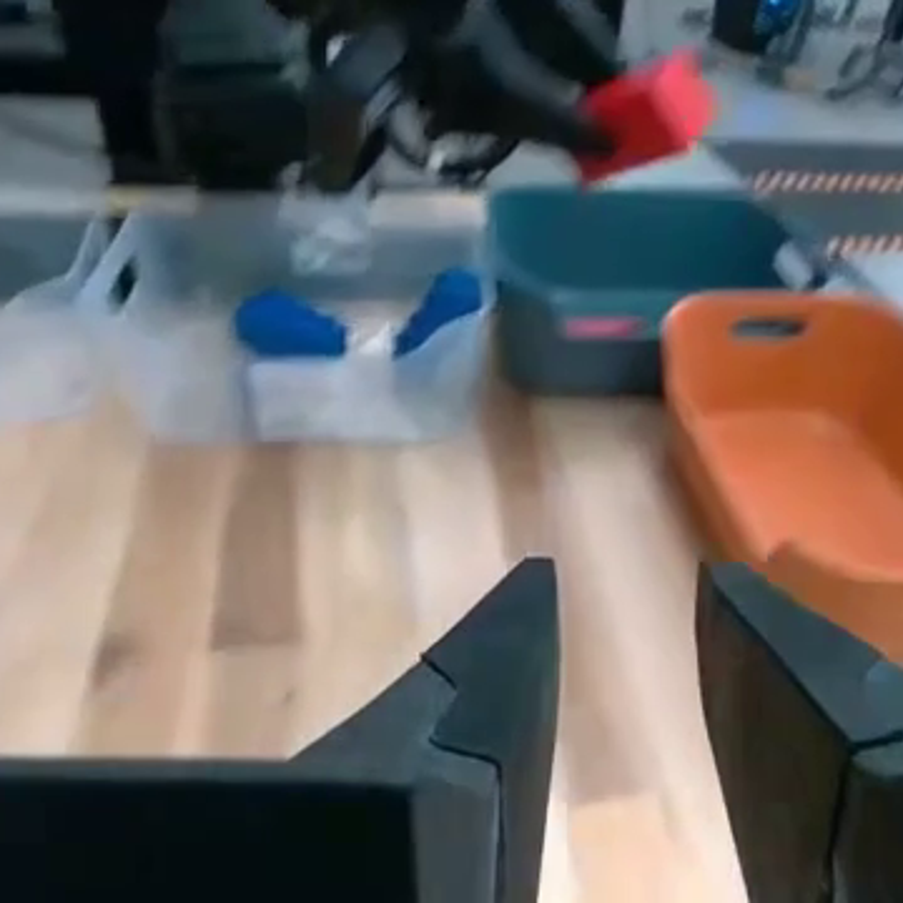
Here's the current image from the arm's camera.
offset from gripper axis to the small red block at pixel <653, 109> (centimetres; count right and up as positive) = 3.1, 7.2
the small red block at pixel <653, 109> forward offset from fingertips along the gripper's pointing direction (centimetres) = 24.8
lateral correction for the orange tray at pixel <881, 490> = right
